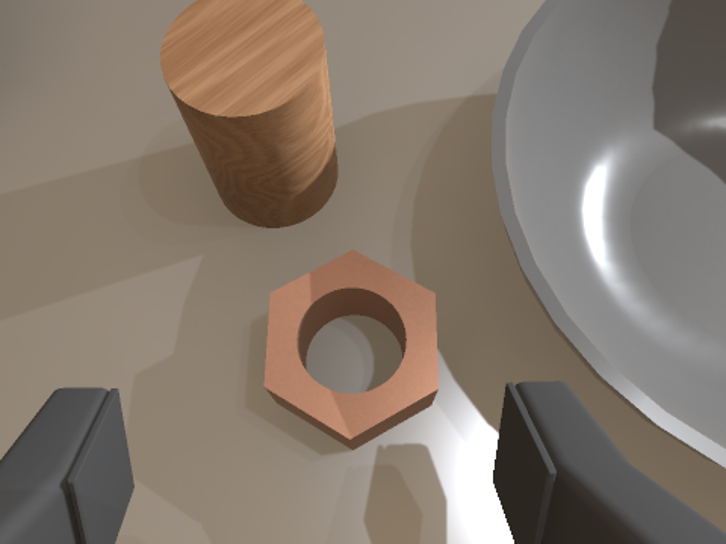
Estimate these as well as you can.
Please tell me the depth of the bowl near 676,213 as seen from the camera. I need it in mm. Spell it out.

One hundred seventy-three millimetres.

Please tell me the depth of the cylinder near 256,105 as seen from the camera. I need it in mm. Spell it out.

One hundred thirty-one millimetres.

Please tell me the depth of the nut near 342,298 as seen from the camera. I need it in mm. Spell it out.

One hundred fifty-five millimetres.

Please tell me the depth of pixel 6,30 as seen from the camera. I need it in mm. Spell it out.

Two hundred eight millimetres.

Please tell me the depth of pixel 412,355 as seen from the camera. I need it in mm. Spell it out.

One hundred forty-three millimetres.

Please tell me the depth of pixel 210,160 as seen from the camera. I need it in mm. Spell it out.

One hundred fifty-two millimetres.

What is the depth value of pixel 596,299? I need it in mm. Spell it out.

One hundred fifty-eight millimetres.

